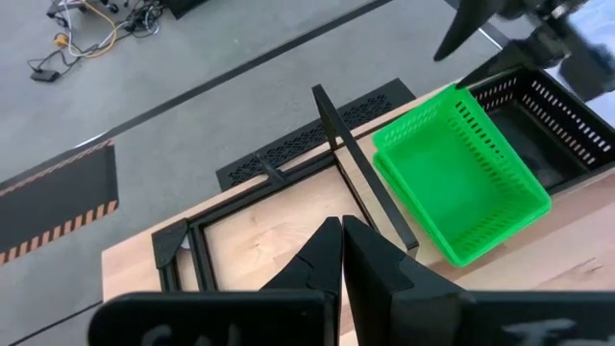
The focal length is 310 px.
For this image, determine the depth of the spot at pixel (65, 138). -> 2.02 metres.
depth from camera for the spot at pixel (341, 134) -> 0.31 metres.
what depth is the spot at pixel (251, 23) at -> 2.13 metres.
